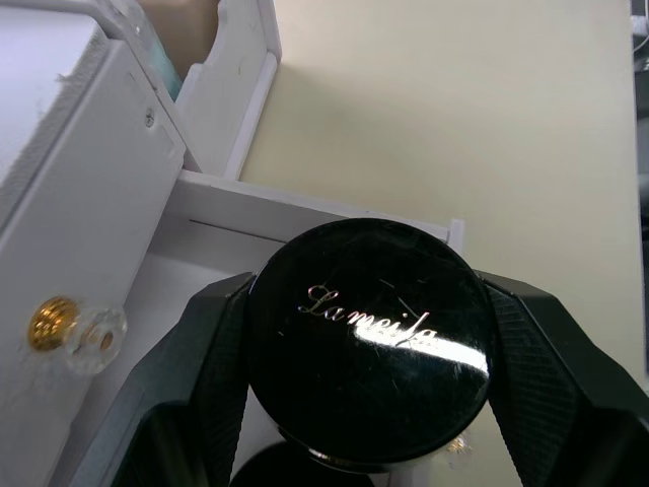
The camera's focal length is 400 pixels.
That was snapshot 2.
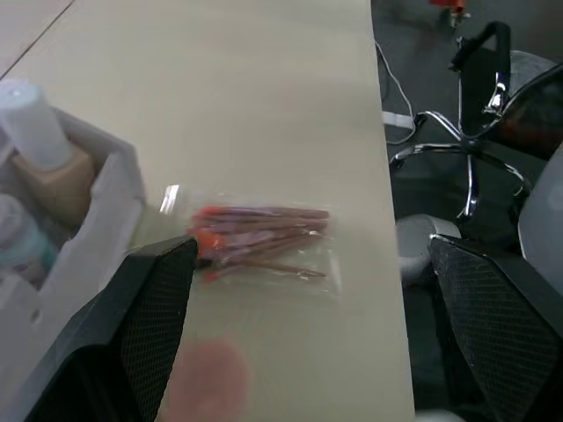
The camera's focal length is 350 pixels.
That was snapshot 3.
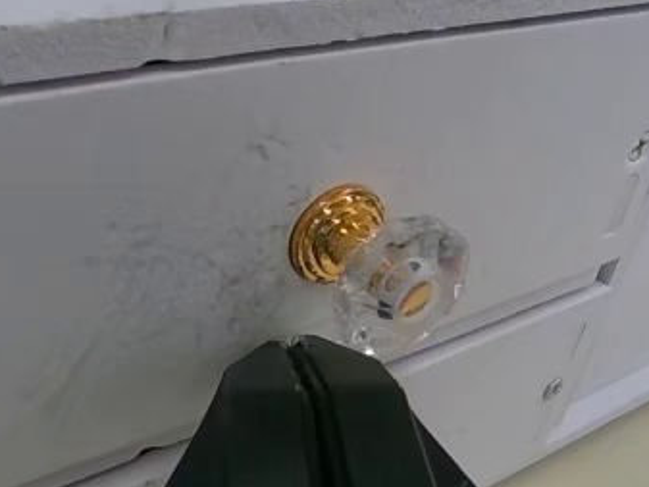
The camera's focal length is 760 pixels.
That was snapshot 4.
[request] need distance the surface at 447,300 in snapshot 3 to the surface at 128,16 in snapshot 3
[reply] 490 mm
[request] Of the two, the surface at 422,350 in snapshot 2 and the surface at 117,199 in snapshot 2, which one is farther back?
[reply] the surface at 117,199 in snapshot 2
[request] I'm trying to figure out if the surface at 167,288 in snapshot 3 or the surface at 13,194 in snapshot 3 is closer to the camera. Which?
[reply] the surface at 167,288 in snapshot 3
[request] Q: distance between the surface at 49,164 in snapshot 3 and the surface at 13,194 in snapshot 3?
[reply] 26 mm
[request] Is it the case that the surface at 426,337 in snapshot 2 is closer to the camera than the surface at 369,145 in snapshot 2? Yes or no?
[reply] yes
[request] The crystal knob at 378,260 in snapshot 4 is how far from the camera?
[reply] 93 mm
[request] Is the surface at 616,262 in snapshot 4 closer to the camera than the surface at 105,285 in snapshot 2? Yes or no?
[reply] no
